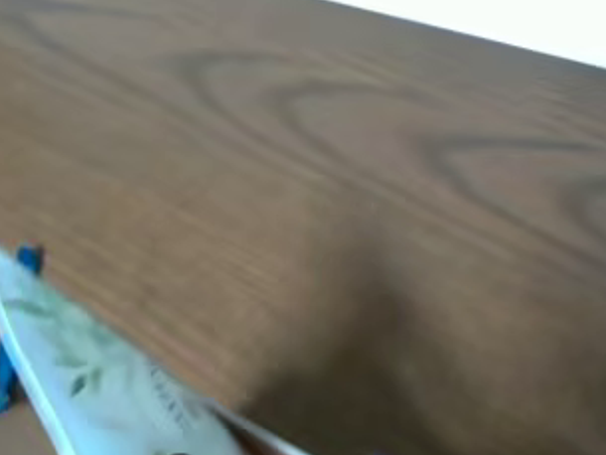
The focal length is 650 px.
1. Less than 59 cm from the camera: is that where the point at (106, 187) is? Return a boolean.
True
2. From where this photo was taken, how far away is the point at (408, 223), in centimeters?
38.9
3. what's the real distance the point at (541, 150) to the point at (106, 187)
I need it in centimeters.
28.3
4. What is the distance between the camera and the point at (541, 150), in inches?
15.9
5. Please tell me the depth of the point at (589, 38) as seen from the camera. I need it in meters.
0.417
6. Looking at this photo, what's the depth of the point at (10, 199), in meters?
0.448
